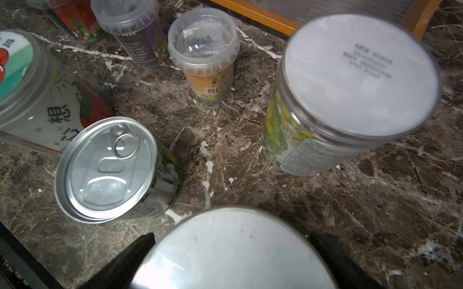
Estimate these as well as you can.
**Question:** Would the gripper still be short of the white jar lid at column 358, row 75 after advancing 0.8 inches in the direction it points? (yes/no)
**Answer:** Yes

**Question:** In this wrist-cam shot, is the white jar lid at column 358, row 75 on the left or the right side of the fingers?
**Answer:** right

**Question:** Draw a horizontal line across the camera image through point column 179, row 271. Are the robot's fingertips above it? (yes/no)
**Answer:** Yes

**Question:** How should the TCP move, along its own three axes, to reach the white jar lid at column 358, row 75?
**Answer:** Right by 2.7 inches; up by 3.2 inches; forward by 1.3 inches

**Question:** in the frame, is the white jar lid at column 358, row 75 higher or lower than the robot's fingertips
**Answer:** Higher

